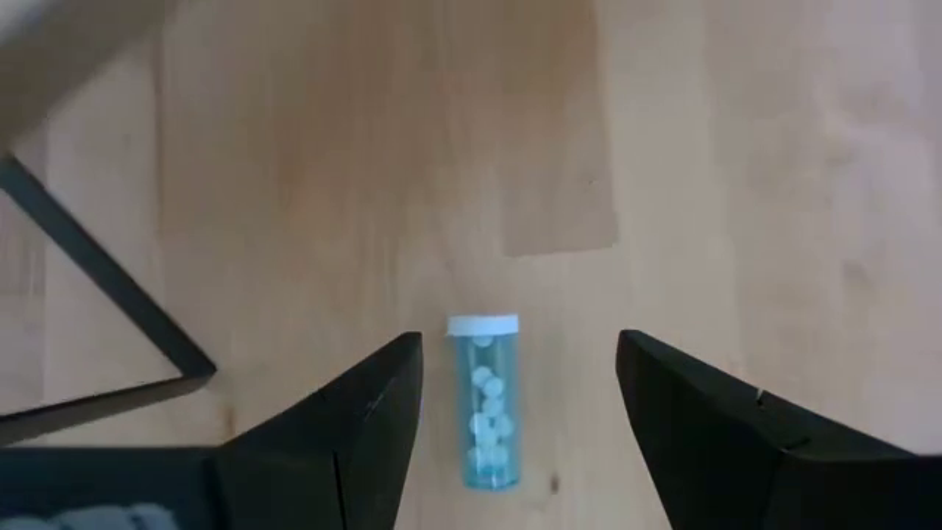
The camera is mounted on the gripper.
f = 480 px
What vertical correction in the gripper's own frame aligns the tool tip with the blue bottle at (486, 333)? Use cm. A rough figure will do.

3 centimetres down

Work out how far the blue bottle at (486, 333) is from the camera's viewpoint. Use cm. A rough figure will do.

~17 centimetres

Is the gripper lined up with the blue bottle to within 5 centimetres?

Yes

